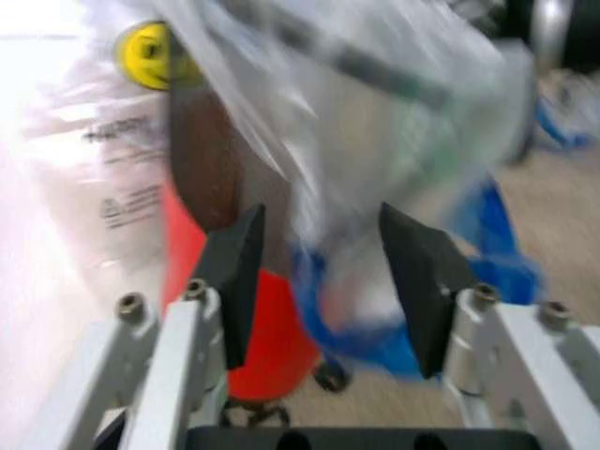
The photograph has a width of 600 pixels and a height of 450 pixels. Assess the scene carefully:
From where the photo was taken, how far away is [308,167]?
139mm

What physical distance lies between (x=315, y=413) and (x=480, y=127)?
0.372 m

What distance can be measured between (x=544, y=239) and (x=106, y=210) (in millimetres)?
713

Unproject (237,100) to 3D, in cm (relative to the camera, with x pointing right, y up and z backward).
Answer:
(-2.7, 4.4, -13.8)

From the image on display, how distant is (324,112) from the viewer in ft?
0.441

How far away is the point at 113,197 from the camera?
33.8 centimetres

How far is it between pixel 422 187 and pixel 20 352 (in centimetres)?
42.7

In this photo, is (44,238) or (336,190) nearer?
(336,190)

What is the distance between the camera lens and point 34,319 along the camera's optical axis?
339 mm

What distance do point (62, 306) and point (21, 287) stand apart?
0.042 m

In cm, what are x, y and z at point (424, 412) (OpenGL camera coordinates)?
(16.6, -18.1, -40.1)

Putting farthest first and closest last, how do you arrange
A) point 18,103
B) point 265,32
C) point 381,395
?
point 381,395 > point 18,103 > point 265,32

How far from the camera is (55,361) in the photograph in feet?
1.177

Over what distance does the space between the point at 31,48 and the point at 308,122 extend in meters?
0.312

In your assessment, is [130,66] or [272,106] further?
[130,66]

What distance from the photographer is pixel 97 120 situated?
12.73 inches

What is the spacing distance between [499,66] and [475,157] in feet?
0.109

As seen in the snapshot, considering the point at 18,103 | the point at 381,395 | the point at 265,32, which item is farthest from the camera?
the point at 381,395

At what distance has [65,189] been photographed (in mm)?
314

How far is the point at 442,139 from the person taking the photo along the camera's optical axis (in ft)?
0.485

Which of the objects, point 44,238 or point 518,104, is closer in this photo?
point 518,104

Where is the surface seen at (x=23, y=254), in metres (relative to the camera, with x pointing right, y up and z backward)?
(-0.294, -0.020, -0.324)

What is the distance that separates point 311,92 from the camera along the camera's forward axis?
13.2 cm
